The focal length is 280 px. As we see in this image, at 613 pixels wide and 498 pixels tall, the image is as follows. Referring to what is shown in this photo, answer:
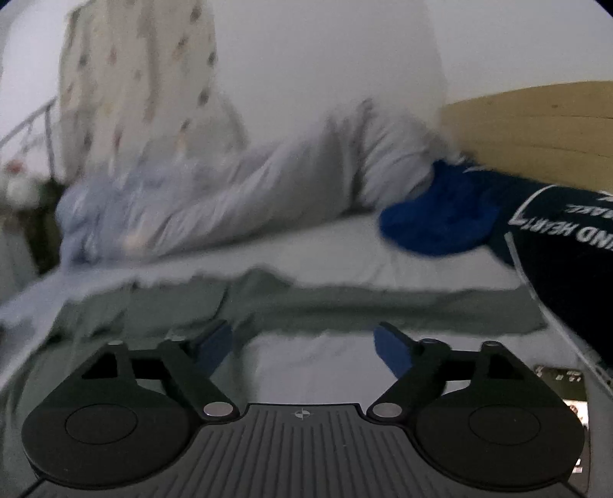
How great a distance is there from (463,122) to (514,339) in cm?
108.1

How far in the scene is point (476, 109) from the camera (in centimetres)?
88.7

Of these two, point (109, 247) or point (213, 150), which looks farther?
point (213, 150)

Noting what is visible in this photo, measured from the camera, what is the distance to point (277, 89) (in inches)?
48.25

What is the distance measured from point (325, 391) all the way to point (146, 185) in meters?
1.017

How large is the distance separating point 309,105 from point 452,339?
1250mm

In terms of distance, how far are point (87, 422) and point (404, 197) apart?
890 millimetres

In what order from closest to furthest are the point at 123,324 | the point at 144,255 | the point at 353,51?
the point at 123,324 → the point at 144,255 → the point at 353,51

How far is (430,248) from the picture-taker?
0.597 m

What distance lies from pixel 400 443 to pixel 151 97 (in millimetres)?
1700

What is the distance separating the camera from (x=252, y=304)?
500mm

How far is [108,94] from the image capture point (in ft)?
3.859

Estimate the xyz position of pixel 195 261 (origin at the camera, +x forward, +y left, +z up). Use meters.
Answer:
(0.765, 0.300, -0.015)

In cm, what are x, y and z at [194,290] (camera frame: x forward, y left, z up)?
(58.0, 23.1, -7.2)

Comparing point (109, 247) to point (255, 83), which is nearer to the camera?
point (109, 247)

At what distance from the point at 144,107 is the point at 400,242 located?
146.8 centimetres

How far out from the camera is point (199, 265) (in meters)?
0.727

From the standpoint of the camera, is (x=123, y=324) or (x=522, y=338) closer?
(x=522, y=338)

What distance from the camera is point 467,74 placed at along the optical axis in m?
0.887

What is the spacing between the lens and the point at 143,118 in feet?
4.153

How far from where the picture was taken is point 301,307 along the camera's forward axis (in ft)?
1.541

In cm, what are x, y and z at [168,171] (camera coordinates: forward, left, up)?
(99.4, 52.2, 32.7)

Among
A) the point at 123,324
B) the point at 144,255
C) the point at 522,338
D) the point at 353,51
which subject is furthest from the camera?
the point at 353,51
